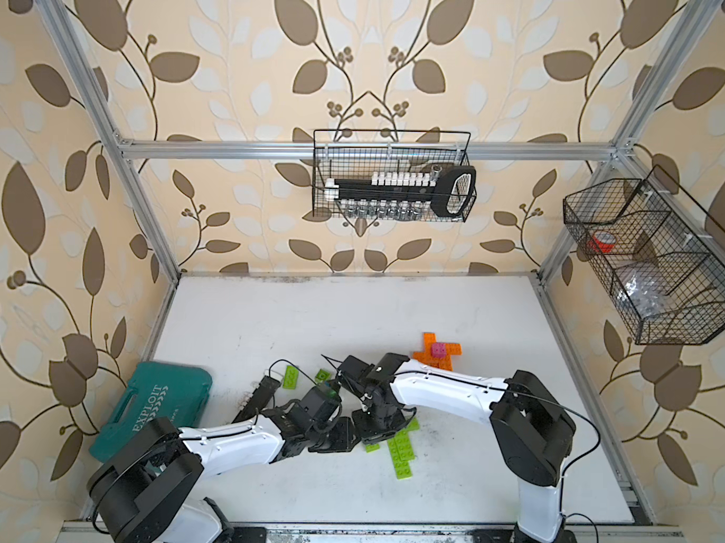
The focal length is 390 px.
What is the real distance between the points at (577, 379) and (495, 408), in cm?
68.3
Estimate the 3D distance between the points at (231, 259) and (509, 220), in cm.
83.3
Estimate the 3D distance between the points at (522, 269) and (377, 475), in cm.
82.0
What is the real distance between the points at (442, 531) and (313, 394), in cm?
40.2
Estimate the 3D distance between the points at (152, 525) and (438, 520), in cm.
58.2
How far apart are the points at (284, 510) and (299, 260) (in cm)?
71.2
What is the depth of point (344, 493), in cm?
82.7
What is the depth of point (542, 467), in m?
0.482
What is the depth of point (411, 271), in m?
1.252
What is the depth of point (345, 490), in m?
0.833
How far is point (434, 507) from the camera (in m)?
0.813
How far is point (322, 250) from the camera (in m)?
1.193
